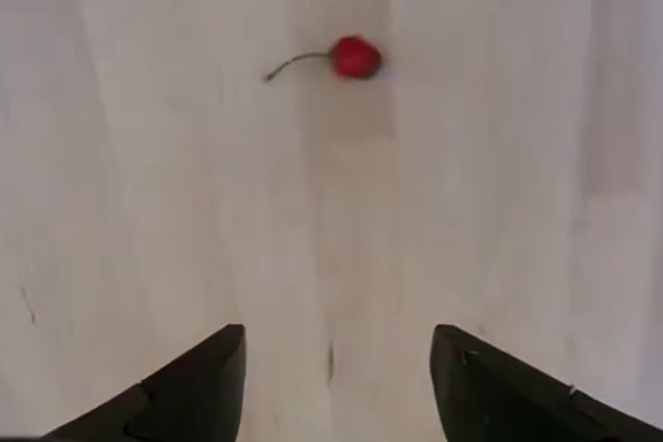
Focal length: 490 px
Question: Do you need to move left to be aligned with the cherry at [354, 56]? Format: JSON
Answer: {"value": false}

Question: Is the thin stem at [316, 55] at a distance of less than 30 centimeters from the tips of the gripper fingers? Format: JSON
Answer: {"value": true}

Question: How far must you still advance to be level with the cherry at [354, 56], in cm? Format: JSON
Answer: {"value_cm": 14.3}

